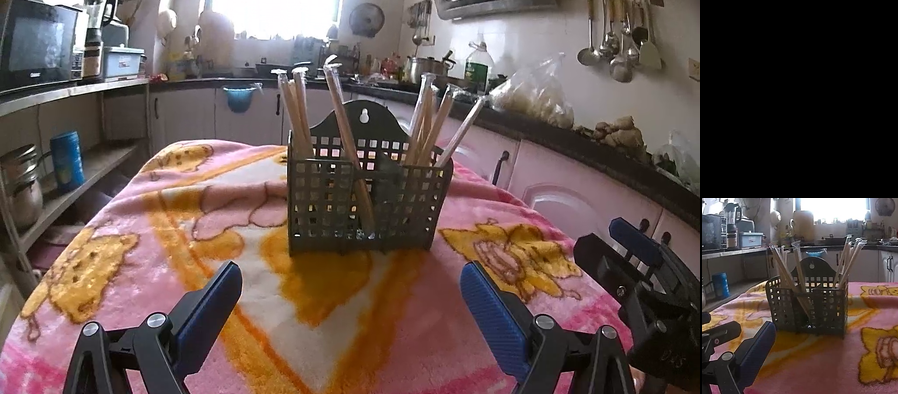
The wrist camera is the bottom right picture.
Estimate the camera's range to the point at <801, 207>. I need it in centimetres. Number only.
212.7

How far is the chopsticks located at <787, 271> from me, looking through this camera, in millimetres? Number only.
321

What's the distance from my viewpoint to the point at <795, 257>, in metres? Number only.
0.373

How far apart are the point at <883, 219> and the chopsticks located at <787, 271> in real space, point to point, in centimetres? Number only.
206.1

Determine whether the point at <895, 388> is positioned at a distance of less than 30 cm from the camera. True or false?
True.

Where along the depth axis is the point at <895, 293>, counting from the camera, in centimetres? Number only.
50.5

